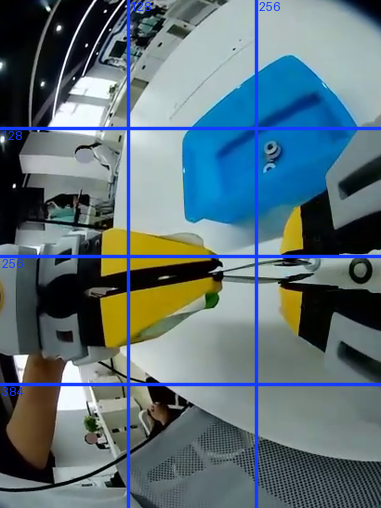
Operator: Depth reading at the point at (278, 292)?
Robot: 0.157 metres
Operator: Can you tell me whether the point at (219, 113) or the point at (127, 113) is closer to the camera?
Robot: the point at (219, 113)
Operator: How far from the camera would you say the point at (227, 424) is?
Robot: 0.193 metres
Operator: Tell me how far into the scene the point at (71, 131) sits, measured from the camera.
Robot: 3.433 metres
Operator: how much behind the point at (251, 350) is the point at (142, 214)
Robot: 0.279 metres
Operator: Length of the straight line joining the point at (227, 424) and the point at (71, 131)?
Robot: 5.450 metres
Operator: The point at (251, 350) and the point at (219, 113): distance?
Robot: 0.253 metres
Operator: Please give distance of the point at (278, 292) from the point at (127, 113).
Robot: 3.193 metres
